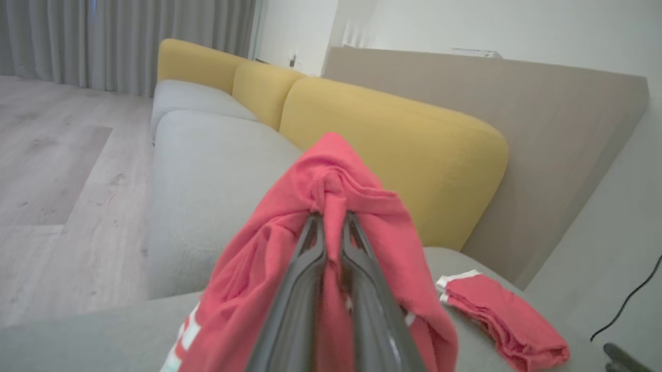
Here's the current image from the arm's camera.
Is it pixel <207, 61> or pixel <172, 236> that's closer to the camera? pixel <172, 236>
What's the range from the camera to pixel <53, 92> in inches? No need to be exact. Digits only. 77
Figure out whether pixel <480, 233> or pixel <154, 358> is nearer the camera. pixel <154, 358>
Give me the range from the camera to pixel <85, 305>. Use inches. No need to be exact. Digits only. 23
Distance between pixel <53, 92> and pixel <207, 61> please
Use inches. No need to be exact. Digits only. 51
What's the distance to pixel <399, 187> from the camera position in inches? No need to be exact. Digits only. 30
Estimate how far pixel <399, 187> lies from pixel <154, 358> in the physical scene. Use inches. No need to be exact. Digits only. 27
